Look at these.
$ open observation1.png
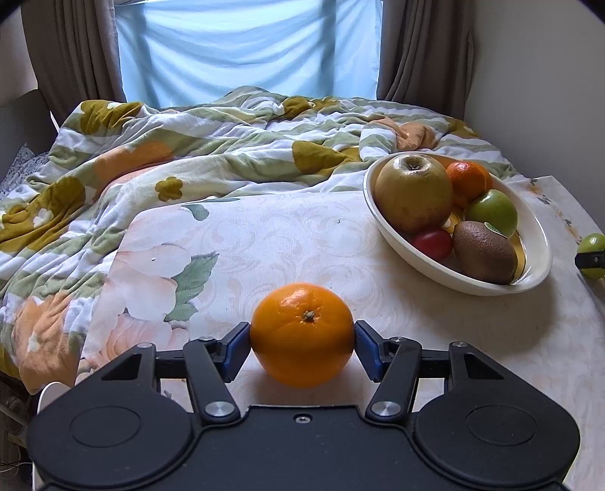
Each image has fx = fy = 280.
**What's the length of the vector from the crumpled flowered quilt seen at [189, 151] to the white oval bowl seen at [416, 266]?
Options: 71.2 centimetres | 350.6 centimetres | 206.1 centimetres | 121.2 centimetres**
71.2 centimetres

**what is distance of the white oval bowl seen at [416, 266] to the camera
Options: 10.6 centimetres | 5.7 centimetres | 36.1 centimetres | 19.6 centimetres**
19.6 centimetres

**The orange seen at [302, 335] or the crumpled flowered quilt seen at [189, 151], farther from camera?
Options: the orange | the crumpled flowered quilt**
the crumpled flowered quilt

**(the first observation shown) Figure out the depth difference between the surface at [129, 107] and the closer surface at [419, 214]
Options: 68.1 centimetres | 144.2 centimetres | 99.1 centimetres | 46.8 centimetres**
46.8 centimetres

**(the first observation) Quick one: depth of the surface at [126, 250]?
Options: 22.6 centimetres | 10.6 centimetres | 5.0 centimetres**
22.6 centimetres

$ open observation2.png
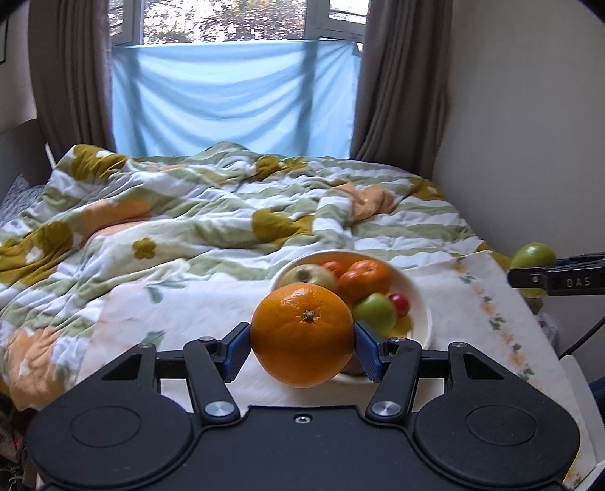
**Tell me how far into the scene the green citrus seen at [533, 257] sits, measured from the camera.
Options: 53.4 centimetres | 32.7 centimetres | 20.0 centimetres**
20.0 centimetres

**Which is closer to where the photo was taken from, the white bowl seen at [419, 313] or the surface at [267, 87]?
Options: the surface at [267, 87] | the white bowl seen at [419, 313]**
the white bowl seen at [419, 313]

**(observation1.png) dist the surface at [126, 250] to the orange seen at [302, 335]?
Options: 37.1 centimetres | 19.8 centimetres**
19.8 centimetres

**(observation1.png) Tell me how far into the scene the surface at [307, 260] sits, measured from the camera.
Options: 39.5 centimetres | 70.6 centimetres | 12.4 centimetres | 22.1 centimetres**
22.1 centimetres

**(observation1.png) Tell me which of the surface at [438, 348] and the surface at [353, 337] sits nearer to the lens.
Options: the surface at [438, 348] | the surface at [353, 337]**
the surface at [353, 337]

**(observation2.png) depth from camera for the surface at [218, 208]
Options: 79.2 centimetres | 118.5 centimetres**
79.2 centimetres

